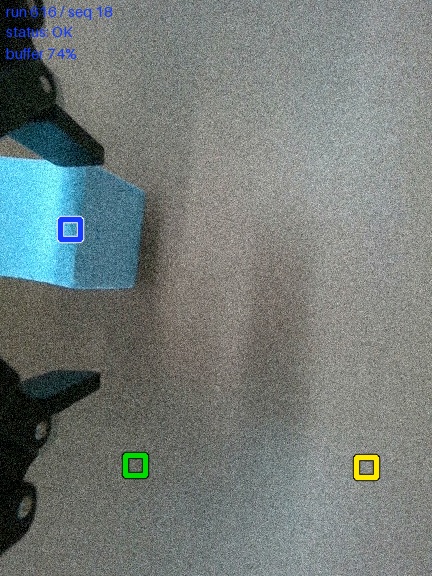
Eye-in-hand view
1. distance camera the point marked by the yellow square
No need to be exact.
About 18 cm.
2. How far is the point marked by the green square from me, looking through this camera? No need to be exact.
About 22 cm.
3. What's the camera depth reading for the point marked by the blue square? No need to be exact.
About 15 cm.
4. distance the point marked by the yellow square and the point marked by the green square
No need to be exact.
About 13 cm.
